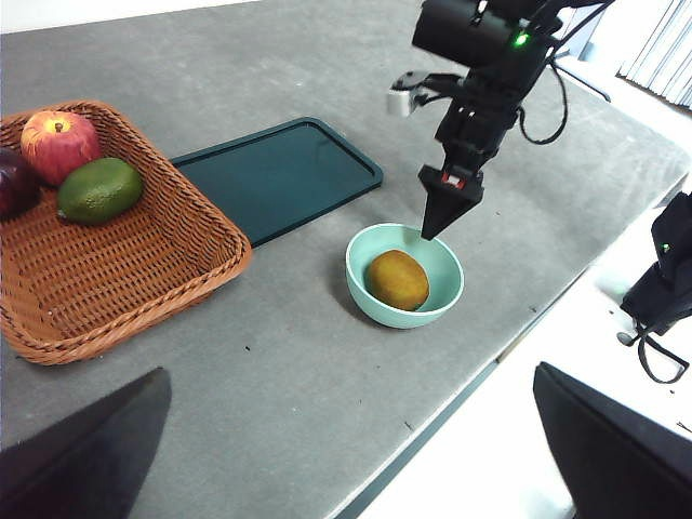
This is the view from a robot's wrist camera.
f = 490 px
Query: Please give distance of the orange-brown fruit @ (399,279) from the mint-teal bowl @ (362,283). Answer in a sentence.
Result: distance from the orange-brown fruit @ (399,279) to the mint-teal bowl @ (362,283) is roughly 1.8 inches
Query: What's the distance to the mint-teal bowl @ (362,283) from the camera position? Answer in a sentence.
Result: Relative to the camera, the mint-teal bowl @ (362,283) sits at a depth of 20.2 inches.
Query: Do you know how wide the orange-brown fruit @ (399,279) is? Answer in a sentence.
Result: For the orange-brown fruit @ (399,279), the width is 2.6 inches.
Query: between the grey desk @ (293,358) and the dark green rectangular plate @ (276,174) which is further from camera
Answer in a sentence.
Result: Of the grey desk @ (293,358) and the dark green rectangular plate @ (276,174), the one with the larger depth is the dark green rectangular plate.
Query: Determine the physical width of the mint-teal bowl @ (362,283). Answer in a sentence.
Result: The breadth of the mint-teal bowl @ (362,283) is about 4.7 inches.
